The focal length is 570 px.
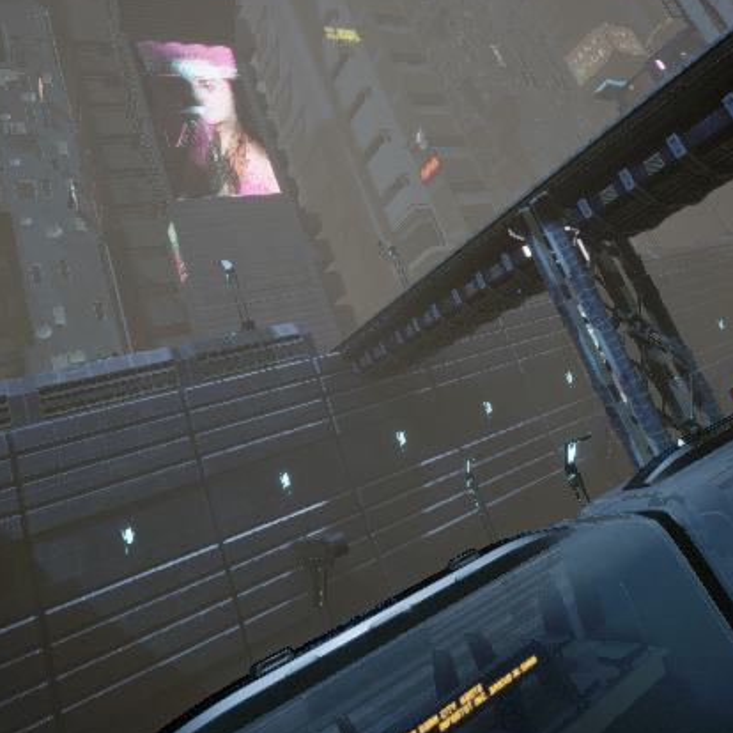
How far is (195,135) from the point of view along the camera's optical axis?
60.2m

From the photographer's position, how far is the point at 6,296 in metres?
36.4

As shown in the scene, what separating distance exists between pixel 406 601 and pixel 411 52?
69.7 metres

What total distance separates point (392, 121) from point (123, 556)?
55.4 metres

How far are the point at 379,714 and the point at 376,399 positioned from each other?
12.3 metres

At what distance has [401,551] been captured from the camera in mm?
25388

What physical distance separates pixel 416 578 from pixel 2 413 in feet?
57.6

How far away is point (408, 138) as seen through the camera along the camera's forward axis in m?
61.7

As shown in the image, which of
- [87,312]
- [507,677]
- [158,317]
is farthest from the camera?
[158,317]

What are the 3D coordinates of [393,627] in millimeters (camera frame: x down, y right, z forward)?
(2900, 297, 6930)

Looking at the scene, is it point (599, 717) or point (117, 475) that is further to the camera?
point (117, 475)

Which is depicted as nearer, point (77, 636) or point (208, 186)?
point (77, 636)

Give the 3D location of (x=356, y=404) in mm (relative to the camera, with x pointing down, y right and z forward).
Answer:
(1581, -483, 26473)

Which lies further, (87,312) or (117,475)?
(87,312)

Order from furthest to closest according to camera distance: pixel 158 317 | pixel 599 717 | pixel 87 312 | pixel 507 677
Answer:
pixel 158 317 > pixel 87 312 > pixel 599 717 > pixel 507 677

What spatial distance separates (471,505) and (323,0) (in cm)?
6344

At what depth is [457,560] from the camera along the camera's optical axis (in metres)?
7.82

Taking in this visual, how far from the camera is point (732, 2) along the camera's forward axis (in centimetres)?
2969

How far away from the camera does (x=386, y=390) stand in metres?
27.5

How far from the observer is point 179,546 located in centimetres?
2161

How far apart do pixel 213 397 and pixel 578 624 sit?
15.2 metres

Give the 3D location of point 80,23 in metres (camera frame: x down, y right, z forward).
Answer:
(-27.37, -22.89, 41.26)

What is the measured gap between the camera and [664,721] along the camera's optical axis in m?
9.17
